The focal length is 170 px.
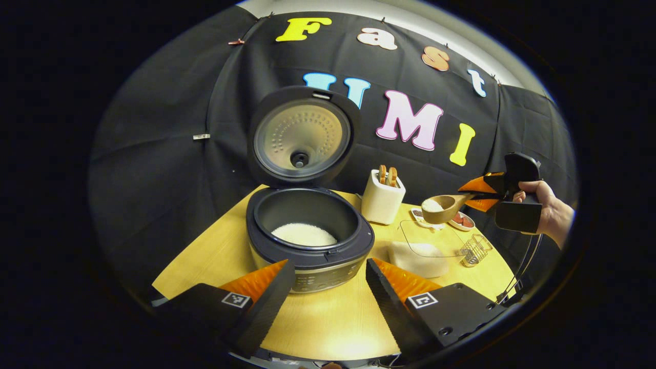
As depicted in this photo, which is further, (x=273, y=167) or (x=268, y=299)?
(x=273, y=167)

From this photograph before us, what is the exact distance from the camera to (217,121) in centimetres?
64.7

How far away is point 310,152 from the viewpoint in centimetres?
35.7

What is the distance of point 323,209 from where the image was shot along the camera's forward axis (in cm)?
40.2

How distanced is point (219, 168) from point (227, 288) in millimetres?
879

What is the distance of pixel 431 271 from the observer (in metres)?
0.324

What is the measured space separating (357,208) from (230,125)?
0.797m

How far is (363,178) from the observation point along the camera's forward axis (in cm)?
82.3

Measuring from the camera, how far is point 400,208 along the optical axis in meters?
0.729

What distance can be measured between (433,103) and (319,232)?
893 millimetres

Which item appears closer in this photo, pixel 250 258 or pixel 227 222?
pixel 250 258

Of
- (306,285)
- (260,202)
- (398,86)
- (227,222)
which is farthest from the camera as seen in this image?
(398,86)

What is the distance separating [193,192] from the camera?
64.3 cm

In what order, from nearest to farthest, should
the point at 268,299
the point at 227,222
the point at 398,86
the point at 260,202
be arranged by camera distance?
the point at 268,299
the point at 260,202
the point at 227,222
the point at 398,86

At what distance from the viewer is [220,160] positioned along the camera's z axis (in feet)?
2.406

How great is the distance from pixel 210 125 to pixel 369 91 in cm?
83.3

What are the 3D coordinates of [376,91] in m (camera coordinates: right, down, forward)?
(0.228, -0.532, 0.644)

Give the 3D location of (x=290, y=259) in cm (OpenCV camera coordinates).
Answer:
(-5.6, 11.4, 20.6)

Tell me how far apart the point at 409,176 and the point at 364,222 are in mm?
627

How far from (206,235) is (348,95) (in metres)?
0.842

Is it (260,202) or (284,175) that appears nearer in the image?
(260,202)

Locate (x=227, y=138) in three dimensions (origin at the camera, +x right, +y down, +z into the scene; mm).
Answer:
(-539, -295, 708)

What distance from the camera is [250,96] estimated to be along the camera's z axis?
63.9cm
